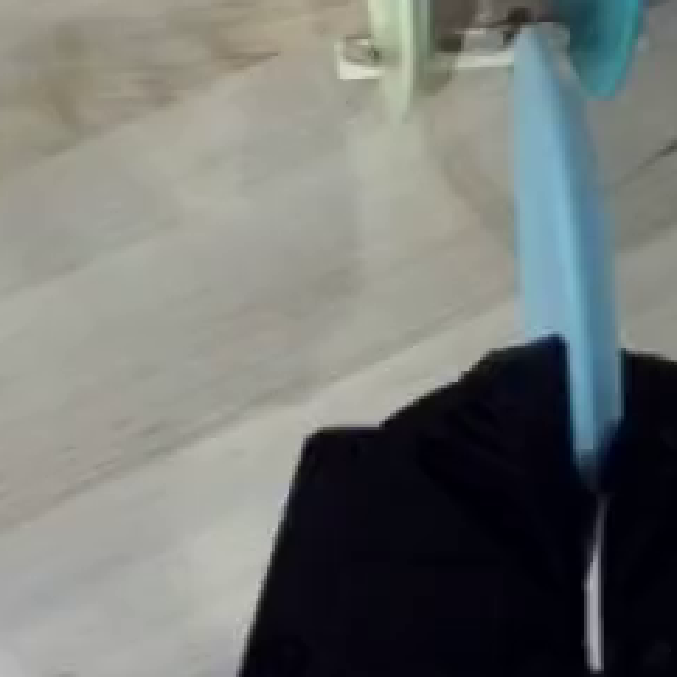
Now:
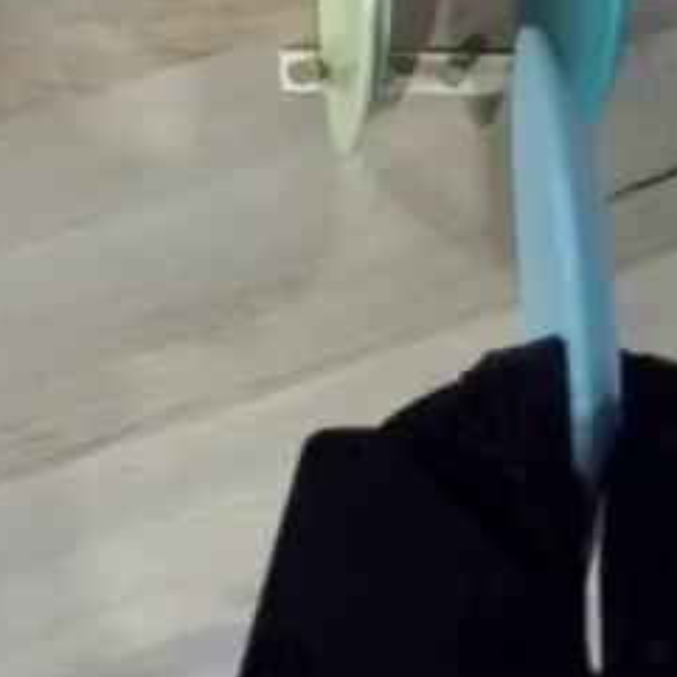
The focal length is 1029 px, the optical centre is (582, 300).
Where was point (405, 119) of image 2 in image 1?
[458, 95]
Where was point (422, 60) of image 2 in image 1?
[468, 37]
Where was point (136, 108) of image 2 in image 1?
[210, 112]
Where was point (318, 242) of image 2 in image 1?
[388, 223]
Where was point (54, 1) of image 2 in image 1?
[129, 20]
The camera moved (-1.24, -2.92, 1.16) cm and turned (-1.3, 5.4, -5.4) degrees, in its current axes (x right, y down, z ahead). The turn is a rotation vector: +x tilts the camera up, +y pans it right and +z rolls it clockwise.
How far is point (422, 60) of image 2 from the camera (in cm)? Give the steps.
In image 1: (468, 37)
Lens distortion: small
With the camera's turn undone = (468, 37) rotated by (1.3, -5.4, 5.4) degrees = (395, -6)
Parallax in y = -6 - 60 = -66 px
Pixels from centre = -6 - 300 = -306 px
Depth = (focal length * move down - pixels from centre * move ahead) / parallax = (1029 * (-2.92) - (-306) * 1.16) / (-66) = (-3004.68 - (-354.96)) / (-66) = -2649.72 / (-66) = 40.1 cm
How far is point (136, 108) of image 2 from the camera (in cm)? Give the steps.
In image 1: (210, 112)
Lens distortion: small
With the camera's turn undone = (210, 112) rotated by (1.3, -5.4, 5.4) degrees = (116, 39)
Parallax in y = 39 - 108 = -69 px
Pixels from centre = 39 - 300 = -261 px
Depth = (focal length * move down - pixels from centre * move ahead) / parallax = (1029 * (-2.92) - (-261) * 1.16) / (-69) = (-3004.68 - (-302.76)) / (-69) = -2701.92 / (-69) = 39.2 cm
